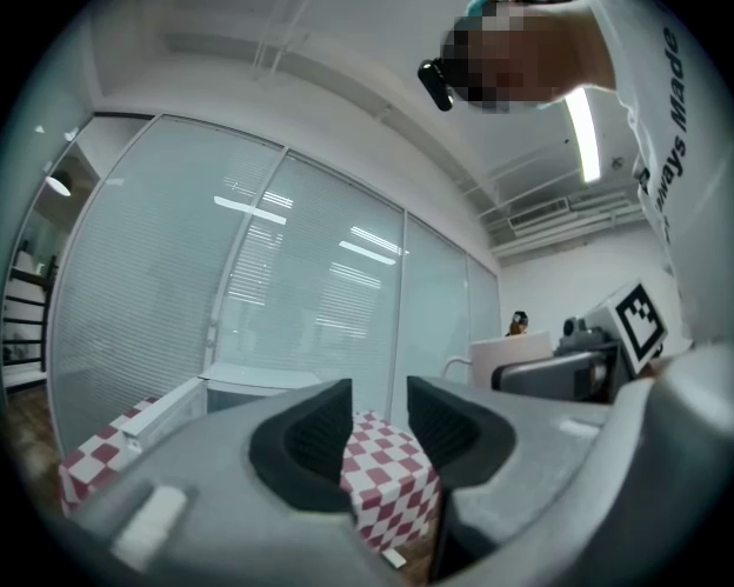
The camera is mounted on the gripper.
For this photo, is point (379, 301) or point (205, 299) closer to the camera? point (205, 299)
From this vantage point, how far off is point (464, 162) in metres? 2.08
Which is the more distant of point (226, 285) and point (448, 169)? point (448, 169)
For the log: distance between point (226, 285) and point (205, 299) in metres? 0.13
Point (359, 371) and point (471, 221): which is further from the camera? point (471, 221)
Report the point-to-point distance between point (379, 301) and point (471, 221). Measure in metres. 2.40
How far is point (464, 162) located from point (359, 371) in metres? 3.03
